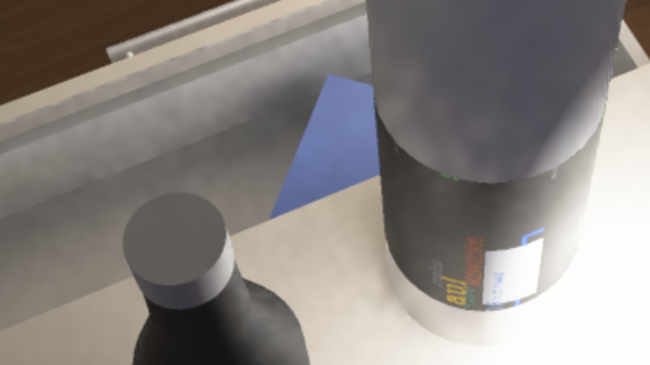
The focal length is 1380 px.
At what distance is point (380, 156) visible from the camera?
1.781 ft

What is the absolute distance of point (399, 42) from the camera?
1.446 ft

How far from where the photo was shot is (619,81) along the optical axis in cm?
68.9

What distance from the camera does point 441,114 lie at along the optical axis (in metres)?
0.46

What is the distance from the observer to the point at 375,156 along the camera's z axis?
72.1 cm

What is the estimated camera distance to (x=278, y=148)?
2.578 ft

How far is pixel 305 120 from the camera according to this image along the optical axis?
79.3 cm

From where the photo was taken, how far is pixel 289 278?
651 millimetres
